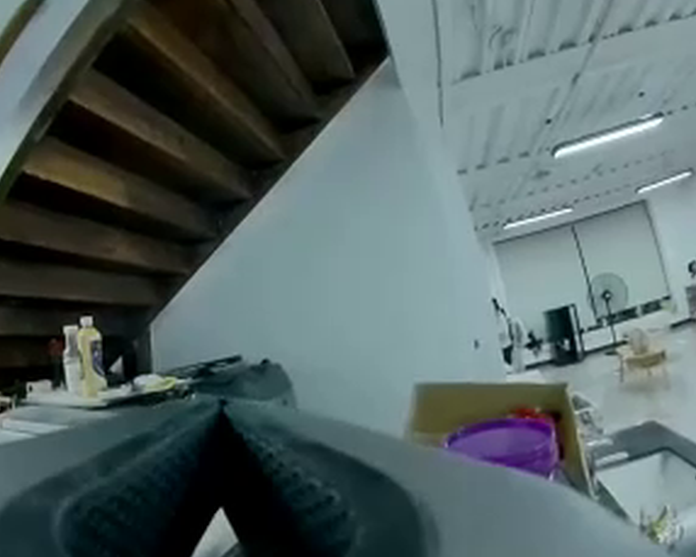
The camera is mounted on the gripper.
> closer to camera: the point at x=351, y=385 or the point at x=441, y=113?
That would be the point at x=351, y=385.
> Quick one: depth of the point at x=181, y=273? Roughly is fine.
Estimated at 1.9 m.
> how far the point at x=40, y=375 from the point at x=441, y=113
Roughly is fine.
About 3.0 m apart.
> Estimate the distance from the camera to the point at x=256, y=76. Roughly is fine.
Somewhere near 1.4 m.
> Find the distance between the point at x=351, y=385 and the point at x=483, y=152. Roughly is fine.
Looks like 3.2 m.
